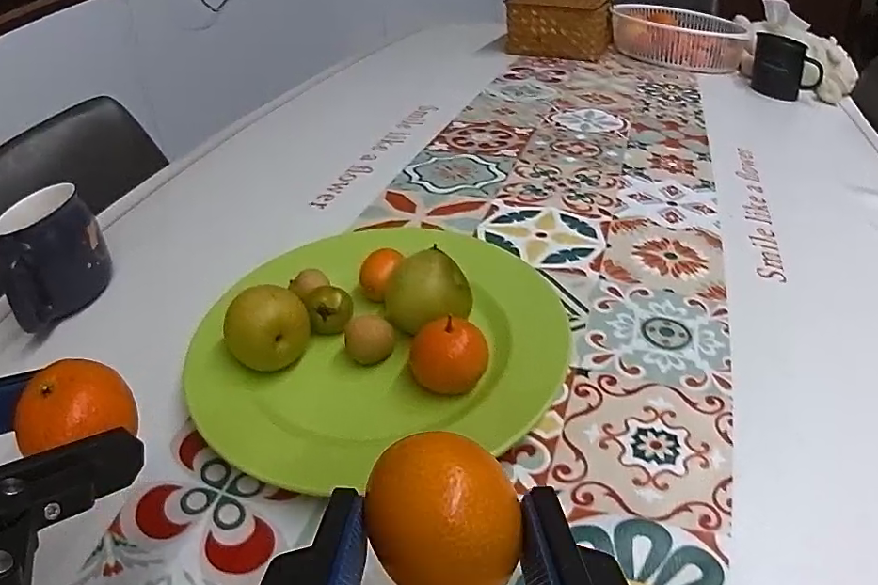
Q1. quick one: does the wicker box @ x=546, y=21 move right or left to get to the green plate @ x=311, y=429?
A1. left

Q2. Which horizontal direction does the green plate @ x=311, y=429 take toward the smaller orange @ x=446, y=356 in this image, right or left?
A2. right

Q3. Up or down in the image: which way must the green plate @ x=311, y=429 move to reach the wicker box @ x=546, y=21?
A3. up

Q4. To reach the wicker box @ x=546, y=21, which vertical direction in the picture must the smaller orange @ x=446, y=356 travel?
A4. up

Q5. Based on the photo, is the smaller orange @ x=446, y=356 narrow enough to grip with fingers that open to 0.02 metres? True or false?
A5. false

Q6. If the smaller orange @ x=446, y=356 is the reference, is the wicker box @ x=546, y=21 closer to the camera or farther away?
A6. farther

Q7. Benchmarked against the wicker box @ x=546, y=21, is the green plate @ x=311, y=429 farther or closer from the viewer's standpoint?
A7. closer

